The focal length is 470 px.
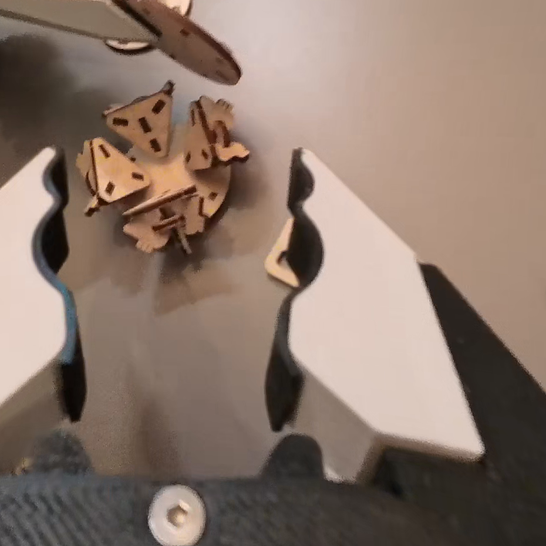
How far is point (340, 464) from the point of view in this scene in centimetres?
7.8

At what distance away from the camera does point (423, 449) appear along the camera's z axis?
70mm

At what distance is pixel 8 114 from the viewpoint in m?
0.225

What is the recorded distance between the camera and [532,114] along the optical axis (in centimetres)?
18.4

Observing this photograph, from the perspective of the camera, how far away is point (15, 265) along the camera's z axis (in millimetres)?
81

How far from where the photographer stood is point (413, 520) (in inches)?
2.32

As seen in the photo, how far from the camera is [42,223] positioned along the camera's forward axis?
0.294 feet
